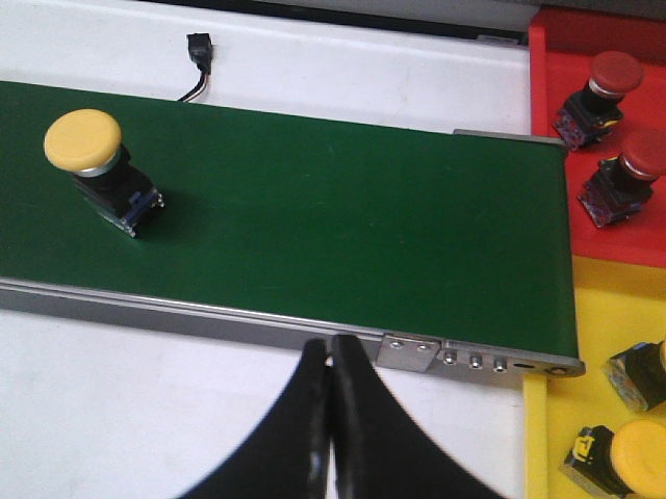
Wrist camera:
Prompt: For a vector drawn from the red mushroom-head button at pixel (616, 73) to the yellow button at pixel (81, 140) in image coordinates, does its horizontal component point right or left?
Response: left

Prompt: If a reach ended at the yellow button at pixel (81, 140) instead of the red mushroom-head button at pixel (616, 73), which way must the arm go to fix it, left or right?
Response: right

